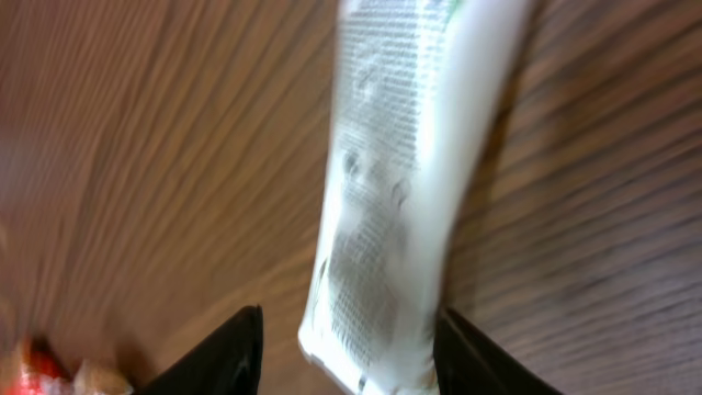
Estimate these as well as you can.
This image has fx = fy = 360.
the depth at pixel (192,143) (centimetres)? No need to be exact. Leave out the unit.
18
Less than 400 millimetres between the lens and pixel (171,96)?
Yes
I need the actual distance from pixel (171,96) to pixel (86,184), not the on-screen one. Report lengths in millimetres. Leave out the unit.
111
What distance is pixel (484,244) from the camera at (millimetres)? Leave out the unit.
137
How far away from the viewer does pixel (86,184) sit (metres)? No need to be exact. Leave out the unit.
0.23
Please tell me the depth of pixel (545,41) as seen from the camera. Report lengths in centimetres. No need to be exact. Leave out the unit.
11
